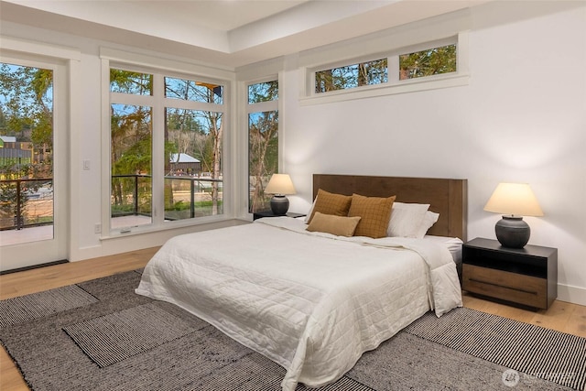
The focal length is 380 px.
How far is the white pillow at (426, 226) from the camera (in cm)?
353.7
